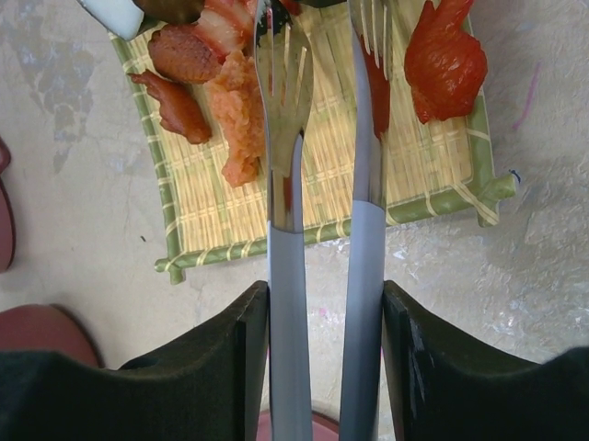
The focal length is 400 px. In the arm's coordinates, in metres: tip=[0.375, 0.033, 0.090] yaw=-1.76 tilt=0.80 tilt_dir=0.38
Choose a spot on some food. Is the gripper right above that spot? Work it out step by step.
Food: at (445, 66)
Where the gripper would land: (325, 296)
Offset right in the image: about 0.031 m
Offset up in the image: about 0.085 m
Image right, in the arm's axes = (cos(yaw), sin(yaw)) = (cos(-1.76), sin(-1.76)) = (-0.188, -0.982)
Image up, in the arm's axes = (-sin(yaw), cos(yaw)) = (0.982, -0.188)
Move = offset right * image right + offset up * image up = 0.031 * (-0.188, -0.982) + 0.085 * (0.982, -0.188) = (0.078, -0.046) m
New position = tip + move = (0.375, 0.033) + (0.078, -0.046) = (0.453, -0.013) m
Distance to move = sqrt(0.078^2 + (-0.046)^2) = 0.091 m
Lined up (within 0.02 m)? 0.091 >= 0.02, so no
